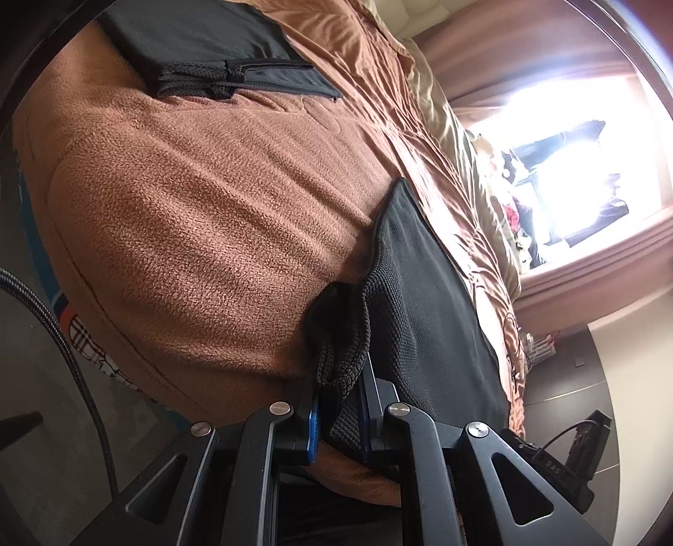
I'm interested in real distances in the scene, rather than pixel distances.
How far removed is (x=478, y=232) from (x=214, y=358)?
92.6 cm

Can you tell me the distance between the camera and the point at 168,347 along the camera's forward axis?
7.7cm

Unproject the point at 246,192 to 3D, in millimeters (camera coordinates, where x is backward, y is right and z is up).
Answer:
(-117, -46, 50)

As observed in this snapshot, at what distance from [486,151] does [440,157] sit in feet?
3.001

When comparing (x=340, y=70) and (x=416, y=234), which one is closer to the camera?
(x=416, y=234)

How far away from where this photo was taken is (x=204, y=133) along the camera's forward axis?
0.344 ft

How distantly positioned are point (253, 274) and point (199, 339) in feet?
0.118

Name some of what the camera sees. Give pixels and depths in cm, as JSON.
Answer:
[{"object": "bed", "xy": [202, 219], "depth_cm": 9.4}]

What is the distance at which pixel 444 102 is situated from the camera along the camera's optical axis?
0.883 m

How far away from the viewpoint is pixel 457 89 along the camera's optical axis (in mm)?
1054

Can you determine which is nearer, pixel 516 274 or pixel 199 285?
pixel 199 285

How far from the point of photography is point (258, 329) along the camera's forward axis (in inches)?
3.98

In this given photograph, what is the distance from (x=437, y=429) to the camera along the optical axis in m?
0.072

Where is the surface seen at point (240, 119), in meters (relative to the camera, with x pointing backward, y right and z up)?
(-0.131, -0.063, 0.112)

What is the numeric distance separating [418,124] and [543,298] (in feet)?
5.007

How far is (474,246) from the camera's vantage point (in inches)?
28.79

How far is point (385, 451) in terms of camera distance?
6.5 cm

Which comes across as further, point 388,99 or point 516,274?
point 516,274
